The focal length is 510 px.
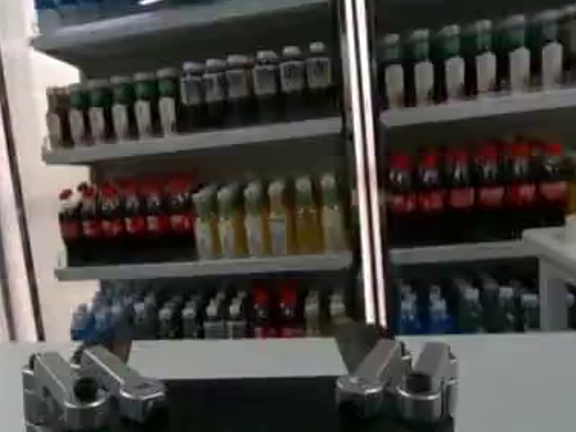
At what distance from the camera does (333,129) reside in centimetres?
137.7

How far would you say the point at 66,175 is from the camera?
2.11 m

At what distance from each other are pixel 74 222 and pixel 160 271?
315 mm

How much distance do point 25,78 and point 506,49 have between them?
1829 millimetres

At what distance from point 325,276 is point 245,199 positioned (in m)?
0.36

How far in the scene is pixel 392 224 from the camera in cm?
137.9

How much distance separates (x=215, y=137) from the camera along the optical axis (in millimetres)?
1403

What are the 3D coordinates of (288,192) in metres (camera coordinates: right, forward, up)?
(-0.003, 1.433, 0.066)

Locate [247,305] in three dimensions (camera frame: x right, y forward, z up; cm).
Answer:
(-12.4, 149.8, -26.5)

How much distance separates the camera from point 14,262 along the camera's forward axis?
7.172 ft

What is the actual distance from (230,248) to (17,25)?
1.46 m

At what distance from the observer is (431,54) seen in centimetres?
136.3

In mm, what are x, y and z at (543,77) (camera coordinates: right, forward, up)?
(619, 1333, 339)

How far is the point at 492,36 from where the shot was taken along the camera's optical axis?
1339 mm

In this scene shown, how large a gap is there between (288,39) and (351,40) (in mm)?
459

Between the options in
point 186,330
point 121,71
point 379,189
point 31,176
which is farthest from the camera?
point 31,176

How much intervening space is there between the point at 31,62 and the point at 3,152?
0.42m

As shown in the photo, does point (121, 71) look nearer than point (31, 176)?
Yes

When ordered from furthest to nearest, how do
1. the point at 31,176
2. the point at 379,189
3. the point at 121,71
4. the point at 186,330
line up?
1. the point at 31,176
2. the point at 121,71
3. the point at 186,330
4. the point at 379,189

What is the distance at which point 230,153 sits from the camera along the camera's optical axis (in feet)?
5.61

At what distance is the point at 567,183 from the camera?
1.33 meters

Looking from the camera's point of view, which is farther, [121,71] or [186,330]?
[121,71]

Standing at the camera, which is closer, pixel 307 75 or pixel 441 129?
pixel 307 75
